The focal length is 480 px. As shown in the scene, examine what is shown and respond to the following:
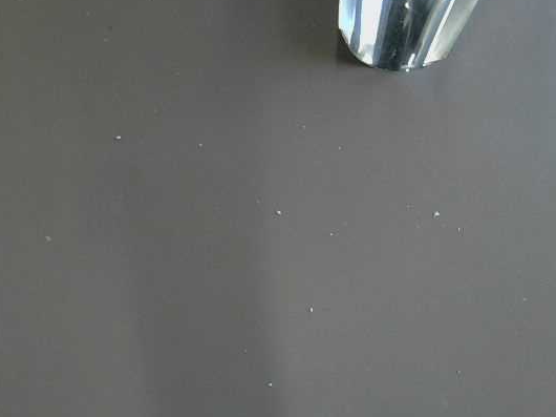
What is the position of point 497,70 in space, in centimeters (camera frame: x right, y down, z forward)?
(13.8, -8.6, 30.2)

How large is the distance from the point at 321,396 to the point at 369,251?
10.5 cm

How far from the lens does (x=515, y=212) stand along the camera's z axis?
0.310 metres

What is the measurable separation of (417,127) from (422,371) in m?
0.162

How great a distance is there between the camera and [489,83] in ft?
0.995

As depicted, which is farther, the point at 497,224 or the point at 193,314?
the point at 193,314

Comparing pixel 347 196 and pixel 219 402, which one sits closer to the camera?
pixel 347 196

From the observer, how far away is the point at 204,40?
313mm

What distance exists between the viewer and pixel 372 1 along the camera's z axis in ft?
0.923

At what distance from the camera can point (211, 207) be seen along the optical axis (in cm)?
32.4

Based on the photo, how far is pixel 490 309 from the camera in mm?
318

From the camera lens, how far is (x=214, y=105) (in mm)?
317

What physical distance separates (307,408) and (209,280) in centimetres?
11.0

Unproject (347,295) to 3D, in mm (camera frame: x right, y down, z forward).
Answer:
(46, 58, 324)

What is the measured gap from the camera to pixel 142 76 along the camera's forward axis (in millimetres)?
318

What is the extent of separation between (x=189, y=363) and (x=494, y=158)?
0.245m

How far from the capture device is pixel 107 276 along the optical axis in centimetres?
33.4

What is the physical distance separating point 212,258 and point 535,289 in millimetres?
213

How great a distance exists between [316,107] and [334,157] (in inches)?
1.33

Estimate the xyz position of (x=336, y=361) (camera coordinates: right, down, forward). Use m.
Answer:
(0.039, 0.104, 0.329)
